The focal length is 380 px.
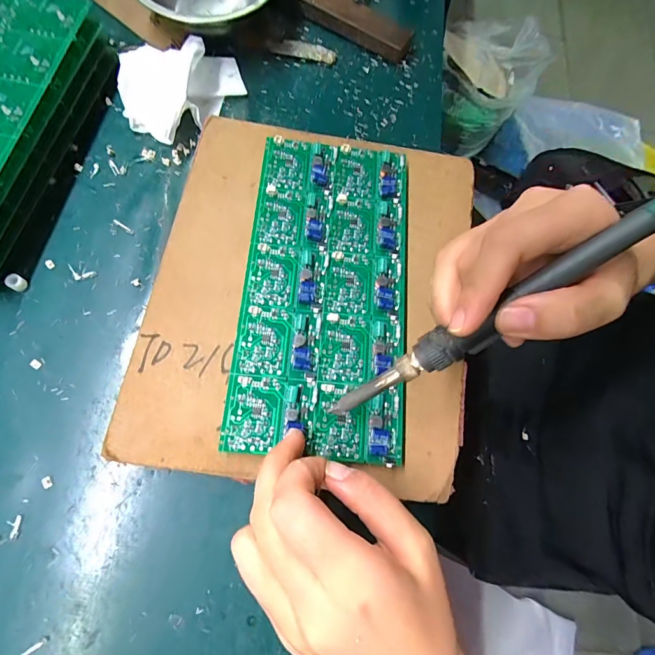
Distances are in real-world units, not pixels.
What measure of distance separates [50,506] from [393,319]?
23.6 cm

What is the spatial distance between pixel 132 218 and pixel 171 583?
24.6cm

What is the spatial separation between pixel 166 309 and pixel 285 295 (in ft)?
0.26

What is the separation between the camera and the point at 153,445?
0.722 feet

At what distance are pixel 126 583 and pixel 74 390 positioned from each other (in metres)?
0.12

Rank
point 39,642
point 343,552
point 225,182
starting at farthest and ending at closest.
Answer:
point 225,182
point 39,642
point 343,552

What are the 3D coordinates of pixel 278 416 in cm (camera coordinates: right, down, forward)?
(-2.9, 5.3, 22.3)

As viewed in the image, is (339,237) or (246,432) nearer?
(246,432)

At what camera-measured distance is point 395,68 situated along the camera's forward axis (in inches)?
13.96

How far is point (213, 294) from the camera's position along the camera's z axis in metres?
0.25

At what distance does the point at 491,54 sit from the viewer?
713 millimetres

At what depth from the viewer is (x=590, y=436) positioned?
308 millimetres

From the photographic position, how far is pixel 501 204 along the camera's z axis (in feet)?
2.47

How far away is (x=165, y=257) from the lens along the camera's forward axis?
0.26 metres

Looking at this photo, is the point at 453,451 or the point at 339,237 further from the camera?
the point at 339,237

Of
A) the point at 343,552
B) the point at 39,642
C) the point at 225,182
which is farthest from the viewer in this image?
the point at 225,182

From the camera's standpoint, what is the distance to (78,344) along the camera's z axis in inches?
9.93

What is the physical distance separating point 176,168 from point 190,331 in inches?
5.71

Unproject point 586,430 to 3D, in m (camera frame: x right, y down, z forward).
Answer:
(0.214, 0.085, 0.311)

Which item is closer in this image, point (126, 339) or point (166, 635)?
point (166, 635)

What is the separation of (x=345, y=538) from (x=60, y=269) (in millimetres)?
259

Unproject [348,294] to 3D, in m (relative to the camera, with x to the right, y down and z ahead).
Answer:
(0.014, -0.022, 0.249)

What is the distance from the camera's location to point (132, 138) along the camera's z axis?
1.001 feet
